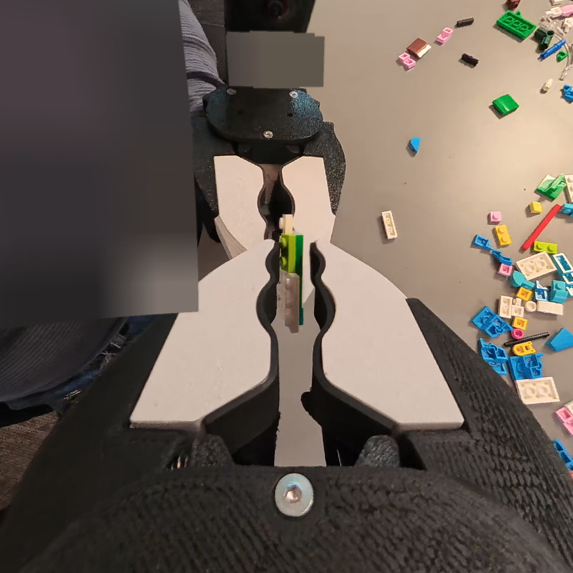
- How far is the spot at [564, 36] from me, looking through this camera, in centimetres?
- 28cm
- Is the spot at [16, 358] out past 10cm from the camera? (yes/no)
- yes
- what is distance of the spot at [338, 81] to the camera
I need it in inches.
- 12in
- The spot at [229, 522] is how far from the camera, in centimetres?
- 5cm
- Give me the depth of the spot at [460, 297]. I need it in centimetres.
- 26cm
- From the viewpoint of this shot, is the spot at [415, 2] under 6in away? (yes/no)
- no
